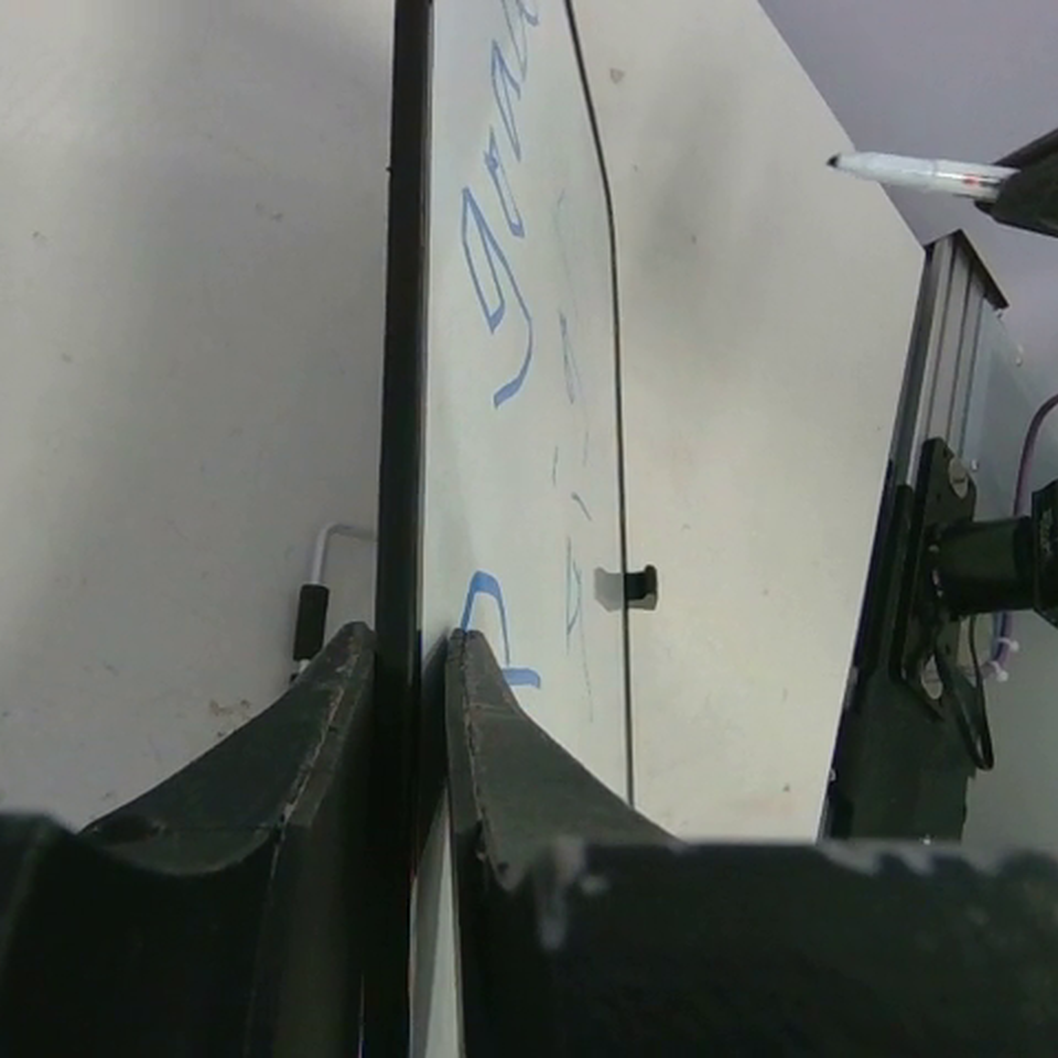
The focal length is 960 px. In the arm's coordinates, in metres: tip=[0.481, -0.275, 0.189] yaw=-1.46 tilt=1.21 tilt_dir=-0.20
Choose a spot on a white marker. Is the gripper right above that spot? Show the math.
White marker: pixel (953, 177)
Going straight down, the gripper lands at: (58, 693)
Error right in the image ~ 0.190 m
Error up in the image ~ 0.155 m
Image right, in the arm's axes = (cos(yaw), sin(yaw)) = (cos(-1.46), sin(-1.46)) = (0.111, -0.994)
Image up, in the arm's axes = (-sin(yaw), cos(yaw)) = (0.994, 0.111)
Move = error right * image right + error up * image up = 0.190 * (0.111, -0.994) + 0.155 * (0.994, 0.111) = (0.175, -0.172) m
Goal = tip + move = (0.481, -0.275) + (0.175, -0.172) = (0.656, -0.447) m
Distance to move = sqrt(0.175**2 + (-0.172)**2) = 0.245 m
Lined up (within 0.02 m)? 0.245 >= 0.02, so no
